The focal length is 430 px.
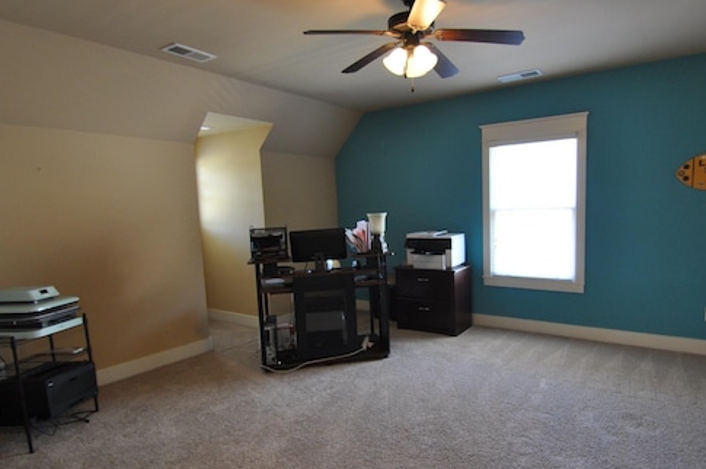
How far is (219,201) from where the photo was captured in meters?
5.56

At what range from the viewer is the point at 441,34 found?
2.42 metres

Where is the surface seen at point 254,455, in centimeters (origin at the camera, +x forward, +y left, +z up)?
(248, 57, -128)

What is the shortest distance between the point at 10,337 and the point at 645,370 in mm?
4459

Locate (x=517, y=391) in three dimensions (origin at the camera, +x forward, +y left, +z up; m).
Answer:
(2.99, -1.22, -1.16)

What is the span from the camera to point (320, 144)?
5.64 meters

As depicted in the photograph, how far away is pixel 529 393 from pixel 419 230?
262 centimetres

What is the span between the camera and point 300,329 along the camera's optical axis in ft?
12.5

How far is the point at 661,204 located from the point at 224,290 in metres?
4.92

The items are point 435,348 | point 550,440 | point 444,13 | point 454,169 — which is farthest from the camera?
point 454,169

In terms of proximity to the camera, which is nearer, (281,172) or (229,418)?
(229,418)

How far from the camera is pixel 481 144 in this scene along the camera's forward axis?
15.2 ft

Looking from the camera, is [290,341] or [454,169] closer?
[290,341]

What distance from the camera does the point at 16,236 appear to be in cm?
340

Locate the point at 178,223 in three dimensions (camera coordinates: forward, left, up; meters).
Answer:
(4.39, 1.67, 0.09)

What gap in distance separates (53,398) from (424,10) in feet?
10.6

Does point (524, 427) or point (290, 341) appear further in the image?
point (290, 341)

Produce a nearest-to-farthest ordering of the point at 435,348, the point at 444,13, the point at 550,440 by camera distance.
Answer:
the point at 550,440 < the point at 444,13 < the point at 435,348

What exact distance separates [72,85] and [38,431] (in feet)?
7.81

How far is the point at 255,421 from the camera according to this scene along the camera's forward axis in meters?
2.88

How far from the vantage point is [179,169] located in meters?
4.40

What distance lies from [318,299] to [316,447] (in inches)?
58.6

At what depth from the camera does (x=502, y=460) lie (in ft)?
7.18
